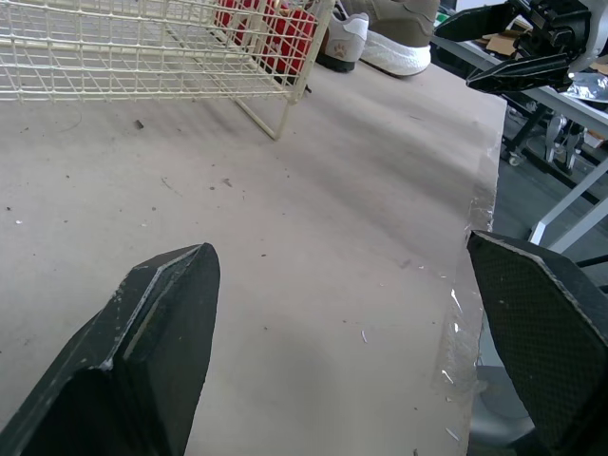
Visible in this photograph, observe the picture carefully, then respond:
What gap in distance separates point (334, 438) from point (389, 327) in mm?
63

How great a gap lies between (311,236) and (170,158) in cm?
9.5

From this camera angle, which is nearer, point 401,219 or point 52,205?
point 52,205

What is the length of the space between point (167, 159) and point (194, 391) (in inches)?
6.82

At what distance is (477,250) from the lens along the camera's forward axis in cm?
8.9

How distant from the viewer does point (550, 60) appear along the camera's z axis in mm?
303

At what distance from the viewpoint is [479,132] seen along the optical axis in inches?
17.72

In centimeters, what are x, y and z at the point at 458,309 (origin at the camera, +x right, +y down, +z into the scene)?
(8.4, 4.6, 20.9)

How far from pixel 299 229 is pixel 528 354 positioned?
0.490 ft

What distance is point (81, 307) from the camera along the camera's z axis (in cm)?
14.0

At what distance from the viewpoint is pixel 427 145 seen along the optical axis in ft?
1.203

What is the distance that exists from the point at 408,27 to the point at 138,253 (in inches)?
19.25

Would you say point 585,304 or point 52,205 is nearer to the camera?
point 585,304

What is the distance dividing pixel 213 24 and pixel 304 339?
12.65 inches

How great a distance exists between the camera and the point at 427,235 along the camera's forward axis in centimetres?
25.3

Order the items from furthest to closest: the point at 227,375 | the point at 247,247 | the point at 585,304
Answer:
the point at 247,247, the point at 227,375, the point at 585,304

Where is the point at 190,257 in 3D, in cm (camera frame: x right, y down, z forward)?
(-2.5, 0.7, 8.2)

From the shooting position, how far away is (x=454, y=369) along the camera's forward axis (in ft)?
0.582

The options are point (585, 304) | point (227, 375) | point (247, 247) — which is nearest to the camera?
point (585, 304)

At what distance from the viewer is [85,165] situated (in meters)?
0.194

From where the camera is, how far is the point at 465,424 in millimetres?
158

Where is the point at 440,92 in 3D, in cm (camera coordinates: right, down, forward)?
(18.8, -18.9, 53.1)

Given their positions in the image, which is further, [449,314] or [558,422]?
[449,314]
